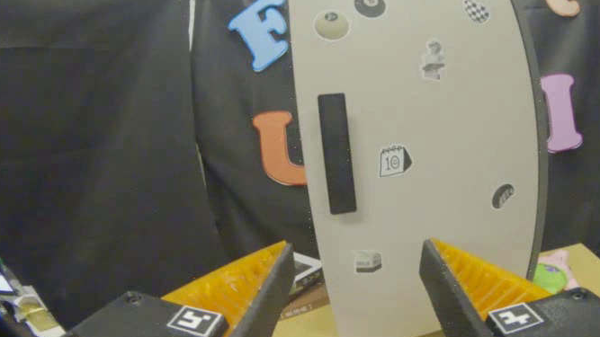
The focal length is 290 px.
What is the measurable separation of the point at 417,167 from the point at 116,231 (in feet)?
3.40

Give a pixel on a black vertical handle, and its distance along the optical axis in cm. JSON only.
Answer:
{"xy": [336, 153], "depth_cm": 31.9}

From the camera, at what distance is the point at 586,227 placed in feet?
2.44

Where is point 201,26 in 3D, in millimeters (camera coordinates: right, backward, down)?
(-473, -1129, -705)

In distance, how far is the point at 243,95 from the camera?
3.680 feet

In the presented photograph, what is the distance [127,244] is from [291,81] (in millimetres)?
939

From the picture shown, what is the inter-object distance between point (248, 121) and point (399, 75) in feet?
2.86

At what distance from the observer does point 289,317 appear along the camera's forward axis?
0.68 meters

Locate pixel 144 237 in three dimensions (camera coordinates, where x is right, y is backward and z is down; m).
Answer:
(-0.597, -0.983, 0.310)

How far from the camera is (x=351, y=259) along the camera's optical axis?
359 millimetres

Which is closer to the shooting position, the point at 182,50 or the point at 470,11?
the point at 470,11

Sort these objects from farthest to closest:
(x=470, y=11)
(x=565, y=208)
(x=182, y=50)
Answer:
(x=182, y=50) > (x=565, y=208) > (x=470, y=11)

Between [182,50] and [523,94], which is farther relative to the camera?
[182,50]

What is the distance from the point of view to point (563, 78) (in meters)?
0.71

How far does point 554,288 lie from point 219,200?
48.49 inches

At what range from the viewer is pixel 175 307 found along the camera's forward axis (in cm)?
8.6

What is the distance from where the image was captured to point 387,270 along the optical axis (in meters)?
0.36

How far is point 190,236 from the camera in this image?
112.7 centimetres
